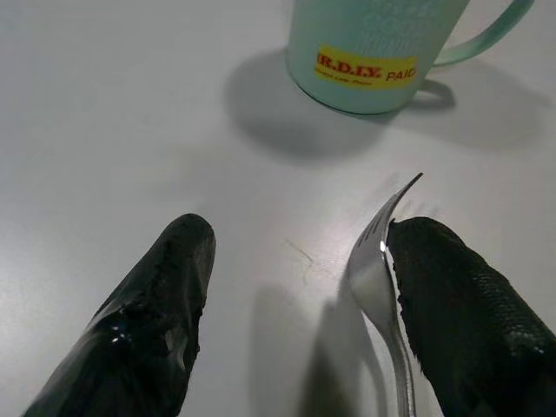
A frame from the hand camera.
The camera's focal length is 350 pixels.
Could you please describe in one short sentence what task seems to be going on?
The gripper seems to be picking up or handling an item of metal cutlery.
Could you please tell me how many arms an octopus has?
Eight arms
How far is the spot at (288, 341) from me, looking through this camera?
It's roughly 12.2 cm from the lens.
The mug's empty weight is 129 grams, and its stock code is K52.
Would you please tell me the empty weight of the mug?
The mug weighs 129 grams when empty.
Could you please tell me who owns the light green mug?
Can't tell from the photo.
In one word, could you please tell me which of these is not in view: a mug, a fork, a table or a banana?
Banana
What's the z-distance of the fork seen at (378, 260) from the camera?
The fork seen at (378, 260) sits about 11.6 cm away.
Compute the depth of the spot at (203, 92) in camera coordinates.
Roughly 17.4 cm from the viewpoint.
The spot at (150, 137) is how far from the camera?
15.7 cm or so.
